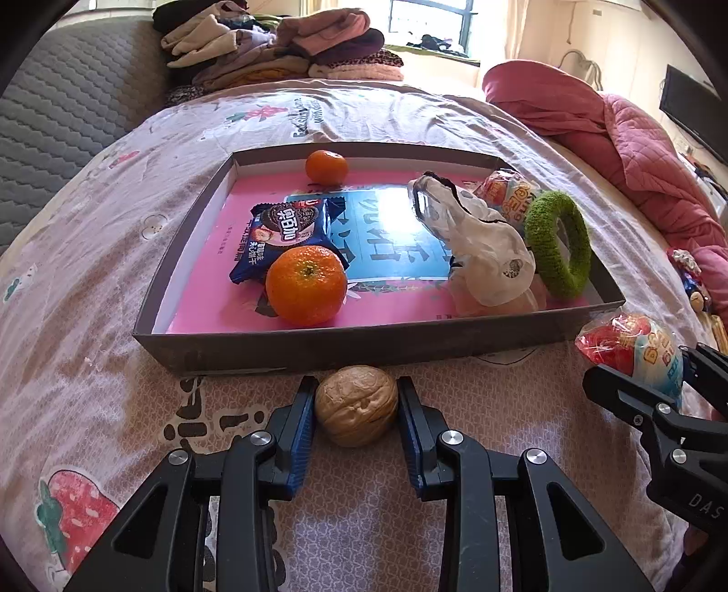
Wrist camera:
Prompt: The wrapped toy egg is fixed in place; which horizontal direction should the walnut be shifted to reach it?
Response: Right.

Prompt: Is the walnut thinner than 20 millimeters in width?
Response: Nope.

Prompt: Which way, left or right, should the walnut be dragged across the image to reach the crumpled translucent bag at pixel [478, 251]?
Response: Right.

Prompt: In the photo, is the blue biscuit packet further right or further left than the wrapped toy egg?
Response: Left.

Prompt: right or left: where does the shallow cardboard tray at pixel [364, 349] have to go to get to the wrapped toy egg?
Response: Right.

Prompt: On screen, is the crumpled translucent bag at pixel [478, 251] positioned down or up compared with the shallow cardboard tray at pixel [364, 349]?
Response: Up.

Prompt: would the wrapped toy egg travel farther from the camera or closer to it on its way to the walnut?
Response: Closer.

